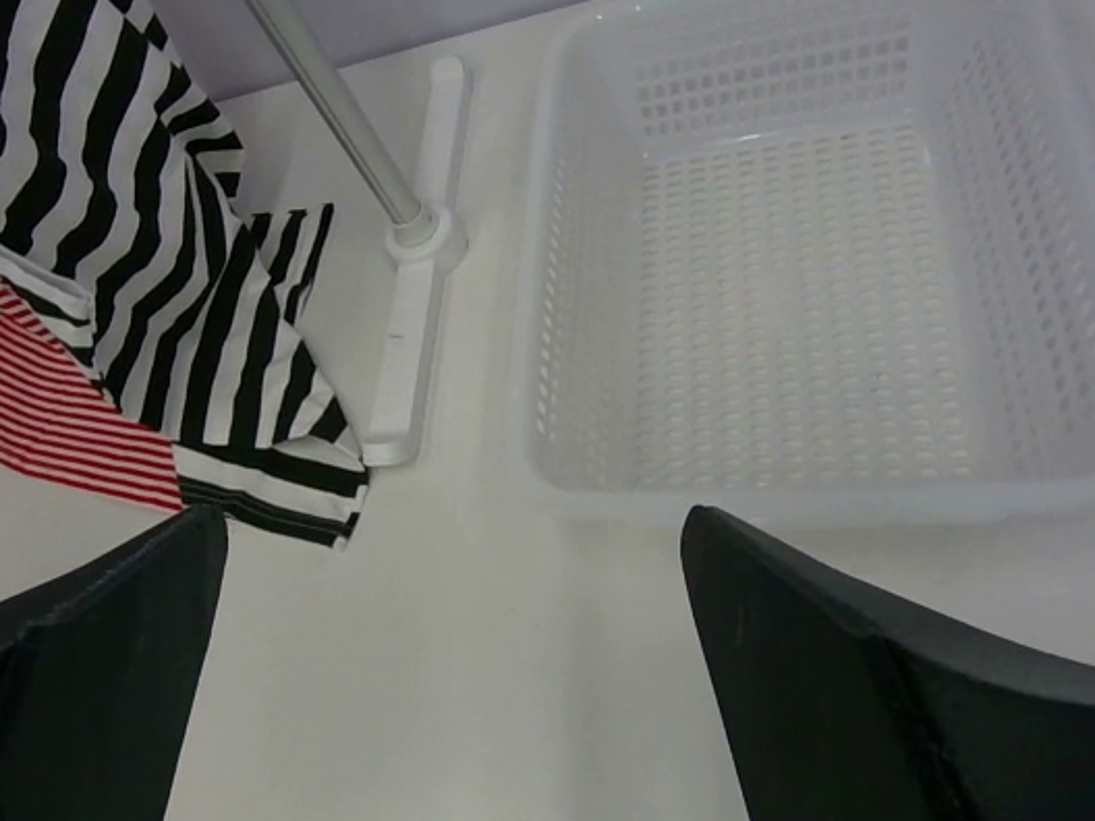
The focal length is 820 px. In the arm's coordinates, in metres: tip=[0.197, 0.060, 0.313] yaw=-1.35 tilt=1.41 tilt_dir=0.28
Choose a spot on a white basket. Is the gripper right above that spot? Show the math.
White basket: at (818, 299)
Spot straight below the gripper: (684, 757)
Offset right in the image ≈ 0.114 m
Offset up in the image ≈ 0.248 m
Image right, in the arm's axes = (cos(yaw), sin(yaw)) = (cos(-1.35), sin(-1.35)) = (0.219, -0.976)
Image up, in the arm's axes = (-sin(yaw), cos(yaw)) = (0.976, 0.219)
Move = offset right × image right + offset up × image up = 0.114 × (0.219, -0.976) + 0.248 × (0.976, 0.219) = (0.267, -0.057) m
New position = tip + move = (0.197, 0.060) + (0.267, -0.057) = (0.464, 0.003) m
Distance to move = √(0.267² + (-0.057)²) = 0.273 m
Lined up (within 0.02 m)? 0.273 ≥ 0.02, so no
